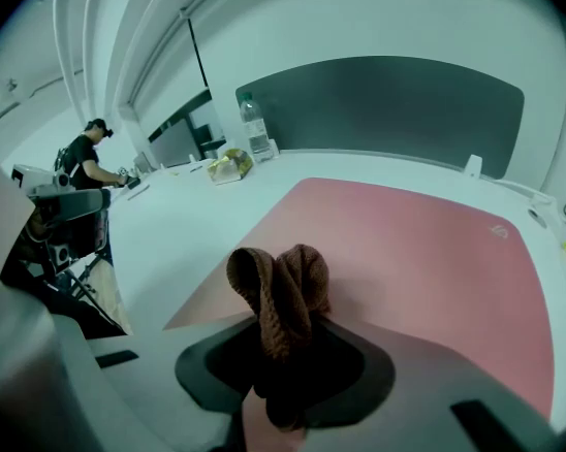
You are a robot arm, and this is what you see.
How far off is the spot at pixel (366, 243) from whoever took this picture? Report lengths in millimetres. 177 millimetres
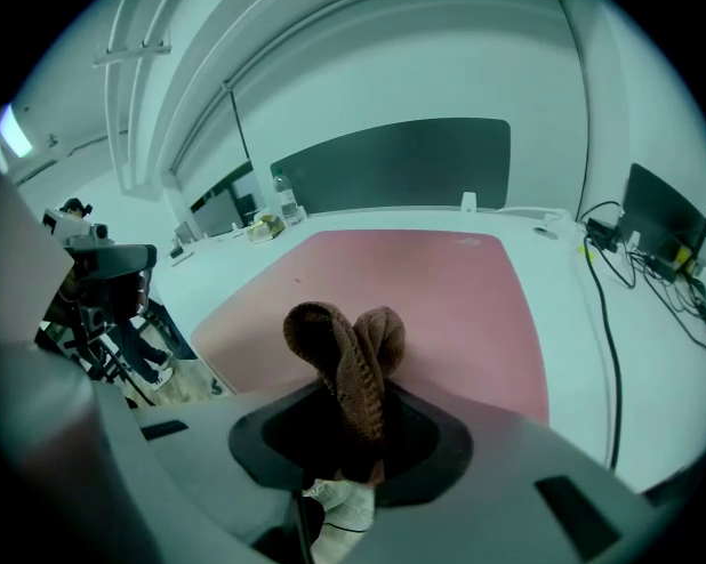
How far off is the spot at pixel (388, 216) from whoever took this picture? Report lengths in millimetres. 487 millimetres
